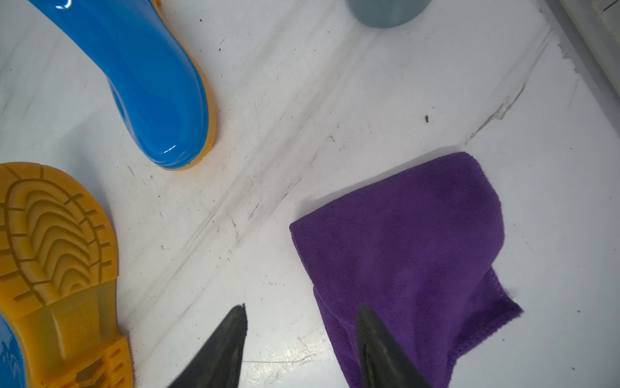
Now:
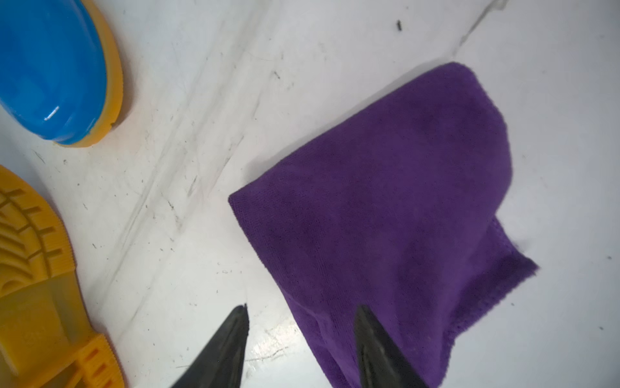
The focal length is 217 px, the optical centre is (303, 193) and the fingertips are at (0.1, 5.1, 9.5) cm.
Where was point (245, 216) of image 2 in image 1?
[303, 242]
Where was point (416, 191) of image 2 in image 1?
[432, 240]
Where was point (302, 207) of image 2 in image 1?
[346, 241]
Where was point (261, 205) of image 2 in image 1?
[315, 234]
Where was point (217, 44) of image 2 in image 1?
[289, 110]
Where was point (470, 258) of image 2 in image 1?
[471, 297]
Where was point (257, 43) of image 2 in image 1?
[320, 114]
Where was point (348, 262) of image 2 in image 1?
[377, 286]
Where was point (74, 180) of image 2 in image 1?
[156, 192]
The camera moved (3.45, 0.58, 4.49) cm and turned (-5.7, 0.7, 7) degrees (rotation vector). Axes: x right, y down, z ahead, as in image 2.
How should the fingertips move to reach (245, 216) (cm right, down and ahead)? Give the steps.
Same point in image 1: (303, 242)
Lens distortion: small
Without the rotation = (303, 242) rotated by (5.7, -0.7, -7) degrees = (305, 220)
Parallax in x = 305 - 245 = 60 px
Pixels from centre = 305 - 303 = 2 px
Depth = (focal length * move right - pixels from centre * move ahead) / parallax = (217 * 3.45 - 2 * 4.49) / 60 = (748.65 - 8.98) / 60 = 739.67 / 60 = 12.3 cm
Right of the camera = (x - centre x) * depth / focal length = (245 - 303) * 12.3 / 217 = -3.3 cm
Down from the camera = (y - centre y) * depth / focal length = (216 - 193) * 12.3 / 217 = 1.3 cm
Offset = (right, down, depth) - fingertips = (-3.3, 1.3, 12.3) - (0.1, 5.1, 9.5) = (-3.4, -3.8, 2.8) cm
Between the fingers? no
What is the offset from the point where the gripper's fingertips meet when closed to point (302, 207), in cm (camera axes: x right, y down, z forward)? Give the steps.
Same point in image 1: (346, 241)
Lens distortion: small
Without the rotation = (346, 241) rotated by (5.7, -0.7, -7) degrees = (347, 213)
Parallax in x = 347 - 302 = 45 px
Pixels from centre = 347 - 303 = 44 px
Depth = (focal length * move right - pixels from centre * move ahead) / parallax = (217 * 3.45 - 44 * 4.49) / 45 = (748.65 - 197.56) / 45 = 551.09 / 45 = 12.2 cm
Right of the camera = (x - centre x) * depth / focal length = (302 - 303) * 12.2 / 217 = -0.1 cm
Down from the camera = (y - centre y) * depth / focal length = (207 - 193) * 12.2 / 217 = 0.8 cm
Offset = (right, down, depth) - fingertips = (-0.1, 0.8, 12.2) - (0.1, 5.1, 9.5) = (-0.2, -4.3, 2.7) cm
Between the fingers? no
